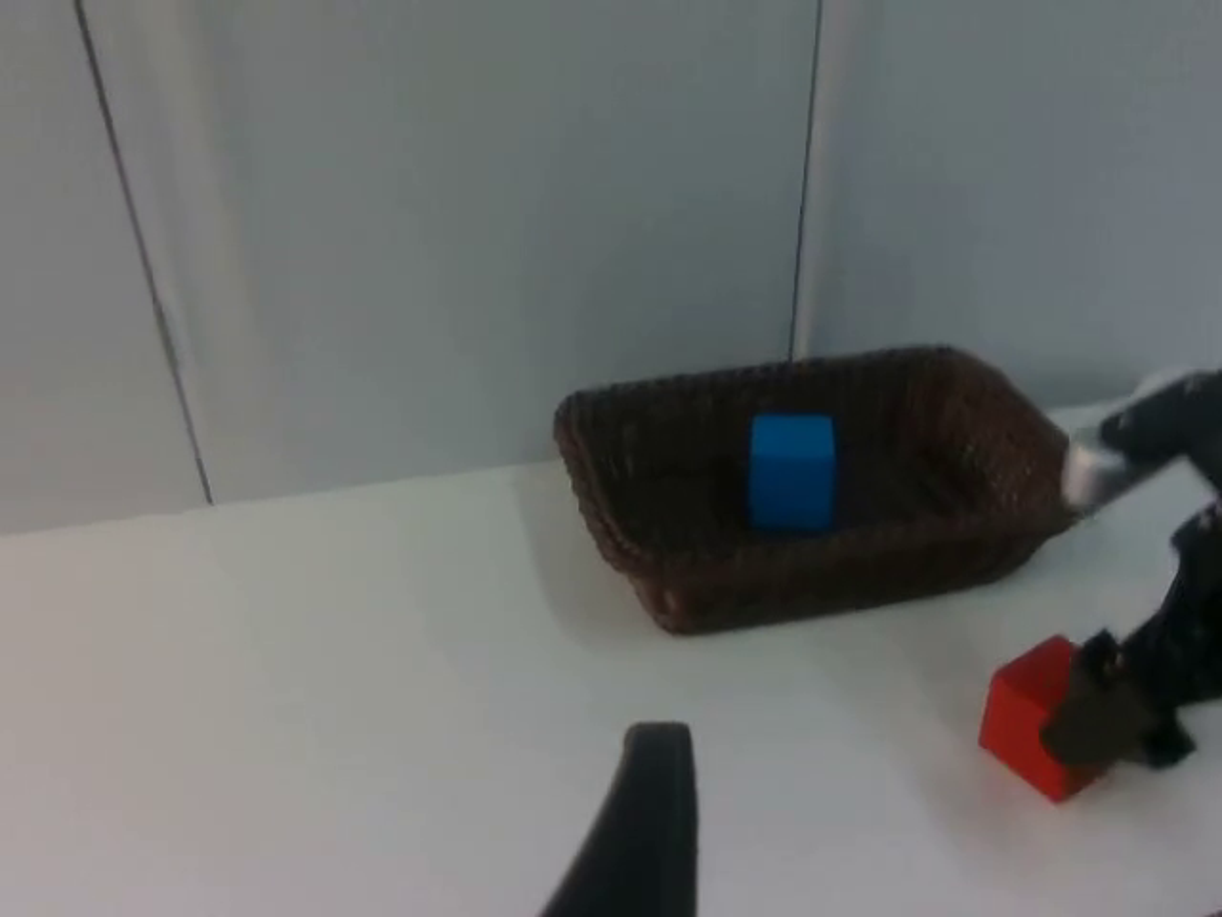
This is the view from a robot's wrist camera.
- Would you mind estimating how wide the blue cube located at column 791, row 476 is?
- Around 2.0 inches
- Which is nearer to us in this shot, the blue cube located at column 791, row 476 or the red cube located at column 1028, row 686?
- The red cube
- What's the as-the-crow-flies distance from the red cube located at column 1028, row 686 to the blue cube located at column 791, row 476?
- Around 7.3 inches
